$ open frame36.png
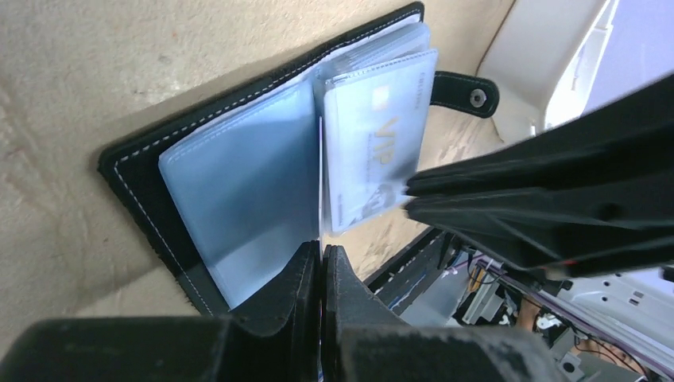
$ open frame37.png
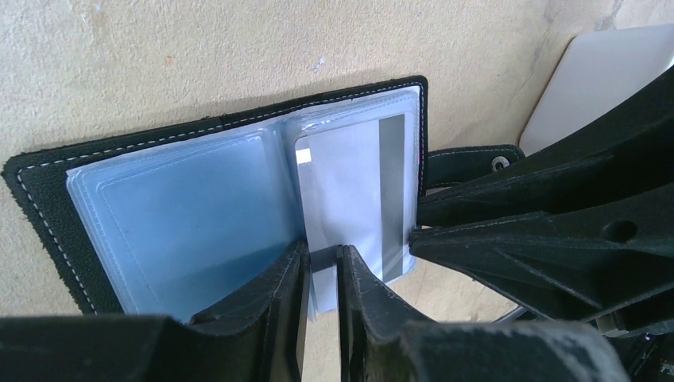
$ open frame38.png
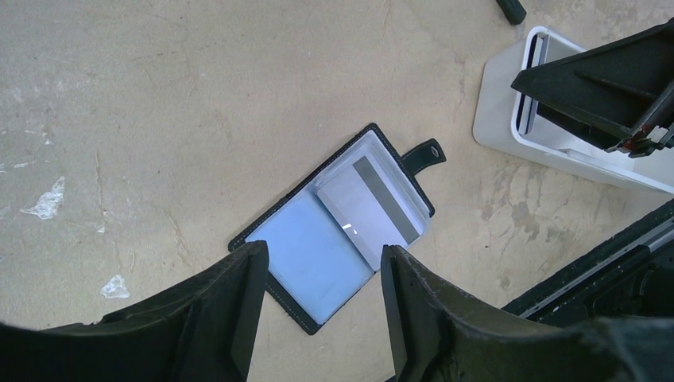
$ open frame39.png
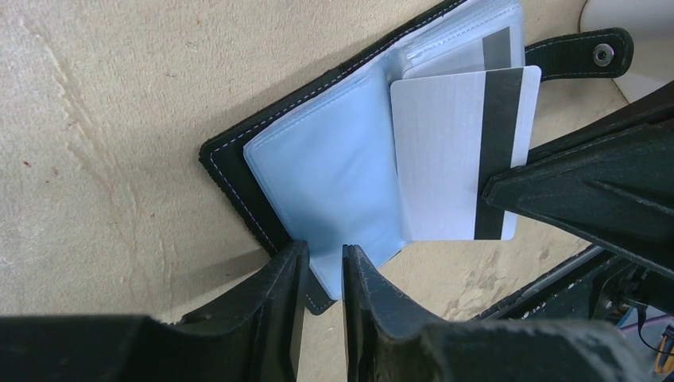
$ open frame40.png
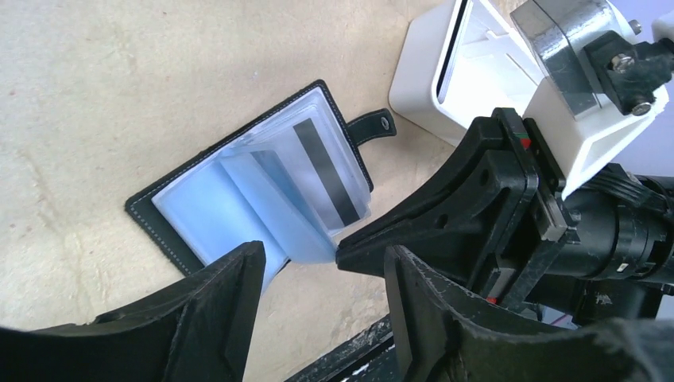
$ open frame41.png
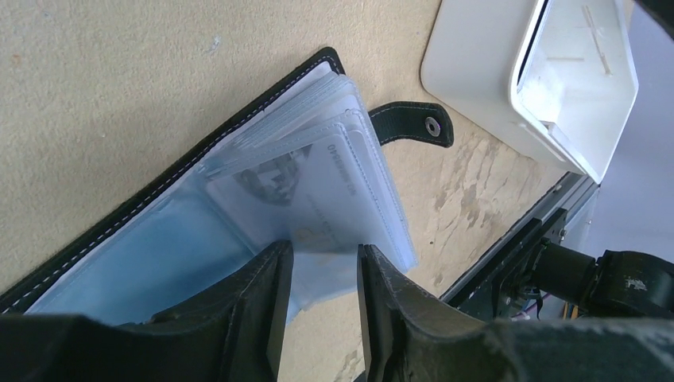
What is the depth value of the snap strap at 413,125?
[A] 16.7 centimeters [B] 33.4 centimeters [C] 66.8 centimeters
A
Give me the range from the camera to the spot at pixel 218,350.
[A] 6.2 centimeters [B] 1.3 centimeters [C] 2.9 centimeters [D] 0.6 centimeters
A
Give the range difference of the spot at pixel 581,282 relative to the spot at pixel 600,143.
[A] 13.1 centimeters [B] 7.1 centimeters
B
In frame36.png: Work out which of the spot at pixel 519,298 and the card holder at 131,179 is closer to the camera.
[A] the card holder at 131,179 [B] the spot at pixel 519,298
A
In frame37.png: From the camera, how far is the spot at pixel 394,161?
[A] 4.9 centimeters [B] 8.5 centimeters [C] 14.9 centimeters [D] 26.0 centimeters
C
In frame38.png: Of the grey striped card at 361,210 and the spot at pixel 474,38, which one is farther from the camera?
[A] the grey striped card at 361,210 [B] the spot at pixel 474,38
B
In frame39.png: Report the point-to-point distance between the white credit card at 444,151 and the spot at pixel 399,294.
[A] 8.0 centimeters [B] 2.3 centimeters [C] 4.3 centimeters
A
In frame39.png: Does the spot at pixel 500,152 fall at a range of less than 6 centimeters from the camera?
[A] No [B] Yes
A
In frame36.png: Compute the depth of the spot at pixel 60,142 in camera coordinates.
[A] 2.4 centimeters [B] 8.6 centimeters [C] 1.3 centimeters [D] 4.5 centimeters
B
